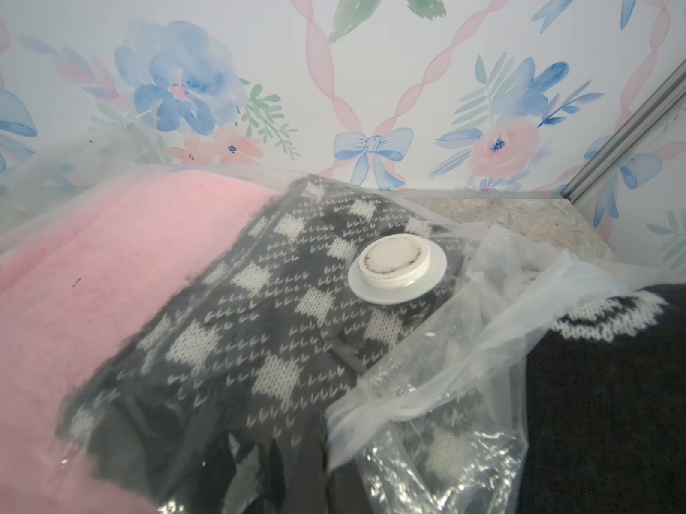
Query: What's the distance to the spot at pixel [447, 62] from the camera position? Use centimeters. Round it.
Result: ~44cm
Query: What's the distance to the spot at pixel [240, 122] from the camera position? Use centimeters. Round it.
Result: ~43cm
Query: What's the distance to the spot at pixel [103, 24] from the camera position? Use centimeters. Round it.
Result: ~32cm
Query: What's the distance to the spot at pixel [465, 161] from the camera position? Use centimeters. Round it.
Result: ~58cm
